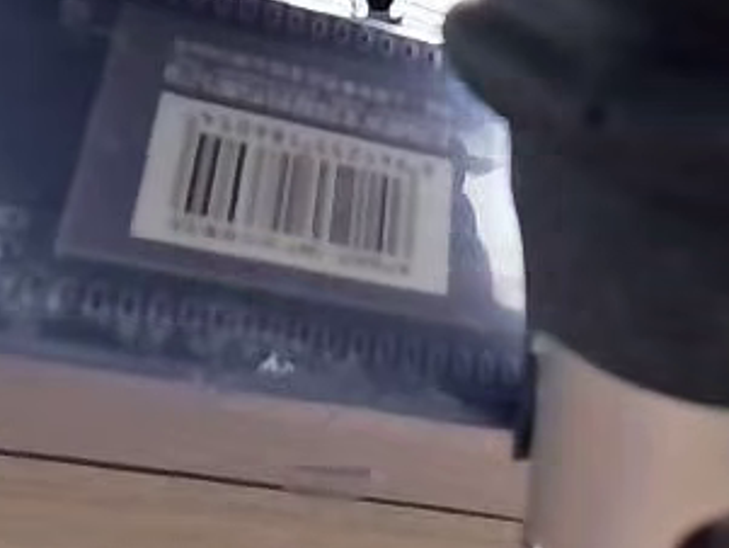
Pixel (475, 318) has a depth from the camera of 0.092 m.
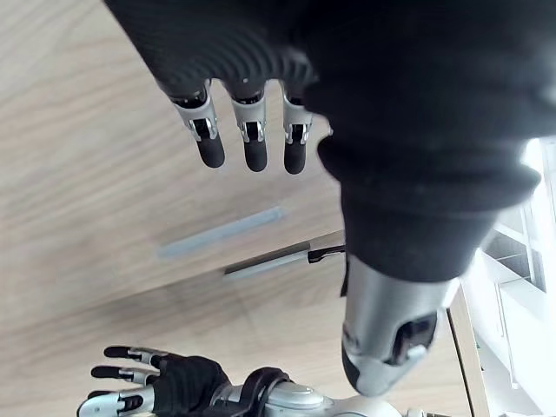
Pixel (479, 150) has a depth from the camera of 0.044 m.
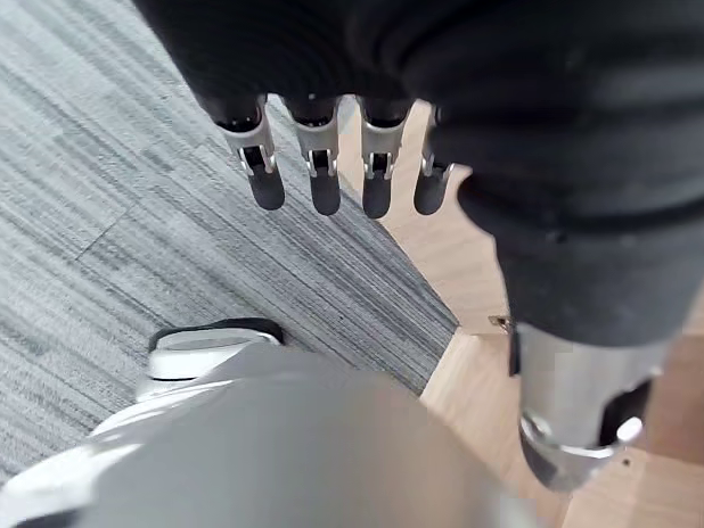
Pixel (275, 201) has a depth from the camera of 0.178 m.
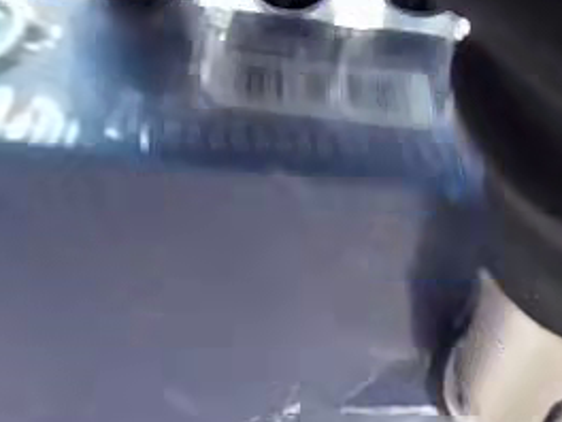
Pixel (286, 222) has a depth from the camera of 0.079 m.
